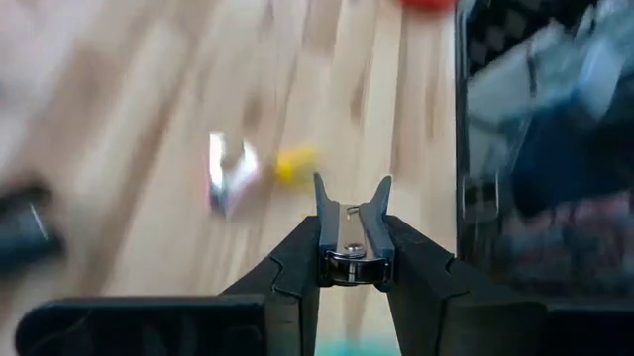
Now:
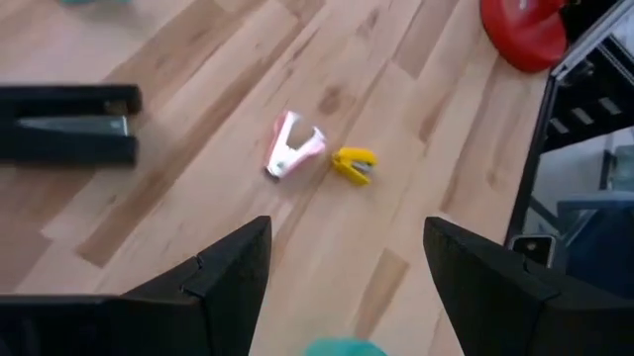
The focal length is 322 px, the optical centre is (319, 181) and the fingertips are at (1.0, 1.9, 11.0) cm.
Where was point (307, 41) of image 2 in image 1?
[209, 57]
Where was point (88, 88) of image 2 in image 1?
out of view
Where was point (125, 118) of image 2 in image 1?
[35, 212]
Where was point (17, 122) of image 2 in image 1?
out of view
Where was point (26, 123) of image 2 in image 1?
out of view
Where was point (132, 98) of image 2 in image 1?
[39, 196]
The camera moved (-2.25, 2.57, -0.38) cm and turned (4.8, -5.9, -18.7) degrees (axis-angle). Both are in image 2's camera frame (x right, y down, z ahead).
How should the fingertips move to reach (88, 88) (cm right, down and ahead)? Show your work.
Same point in image 1: out of view, so can't triangulate
Depth: about 20.7 cm
Right of the camera: about -15.0 cm
Down from the camera: about -6.1 cm
Offset = (right, down, depth) - fingertips = (-15.0, -6.1, 20.7) - (1.0, 1.9, 11.0) = (-16.0, -8.0, 9.7) cm
Is that point where the fingertips would close? no
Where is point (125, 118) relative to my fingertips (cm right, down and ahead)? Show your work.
Same point in image 1: (35, 212)
Lens distortion: small
Corrected for the turn = (35, 212) rotated by (-4.8, 5.9, 18.7) degrees = (89, 155)
Shift in y = 155 - 118 = 37 px
Pixels from centre = 155 - 181 = -26 px
Depth = (focal length * move down - pixels from centre * move ahead) / shift = (322 * 2.57 - (-26) * (-0.38)) / 37 = (827.54 - 9.88) / 37 = 817.66 / 37 = 22.1 cm
Right of the camera: about -13.5 cm
Down from the camera: about -4.4 cm
Offset = (right, down, depth) - fingertips = (-13.5, -4.4, 22.1) - (1.0, 1.9, 11.0) = (-14.5, -6.3, 11.1) cm
Is that point where the fingertips would close? no
